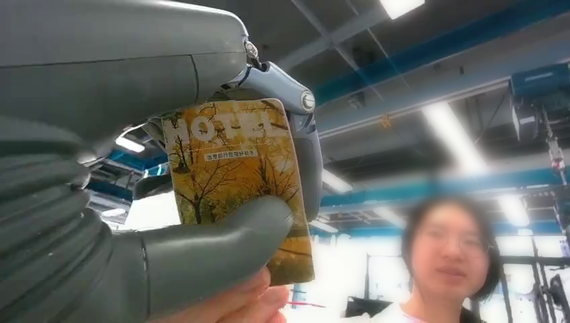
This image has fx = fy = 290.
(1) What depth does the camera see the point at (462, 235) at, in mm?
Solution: 576 mm
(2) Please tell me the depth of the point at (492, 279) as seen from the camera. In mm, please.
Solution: 593 mm
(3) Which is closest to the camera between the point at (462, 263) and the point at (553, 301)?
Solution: the point at (462, 263)
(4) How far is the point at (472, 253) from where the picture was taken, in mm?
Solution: 569 mm
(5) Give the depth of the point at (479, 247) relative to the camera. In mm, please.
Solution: 574 mm
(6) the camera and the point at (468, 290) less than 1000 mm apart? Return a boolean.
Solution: true
